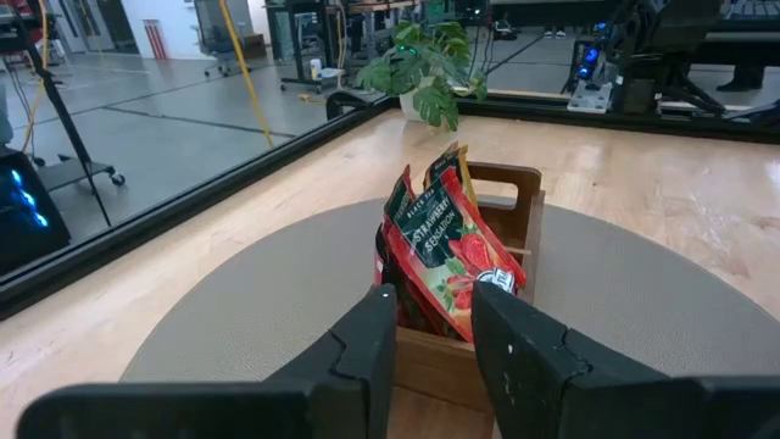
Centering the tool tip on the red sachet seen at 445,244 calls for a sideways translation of 0.013 m to the right.
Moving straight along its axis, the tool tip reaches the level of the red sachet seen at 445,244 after 0.067 m.
